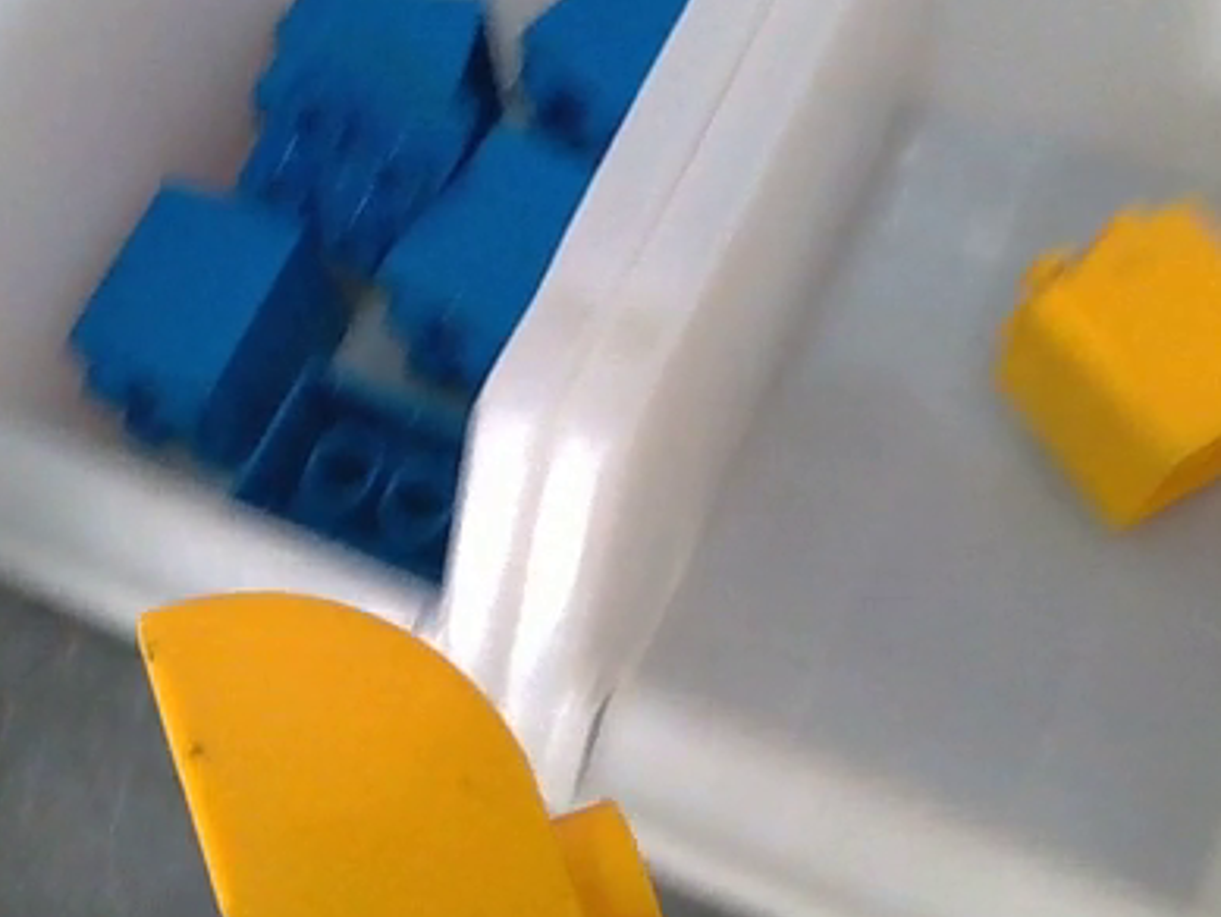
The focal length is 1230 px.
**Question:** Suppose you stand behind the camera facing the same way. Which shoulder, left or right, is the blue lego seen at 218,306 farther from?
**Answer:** Right

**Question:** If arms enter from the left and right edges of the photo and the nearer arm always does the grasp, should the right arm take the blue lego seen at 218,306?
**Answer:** No

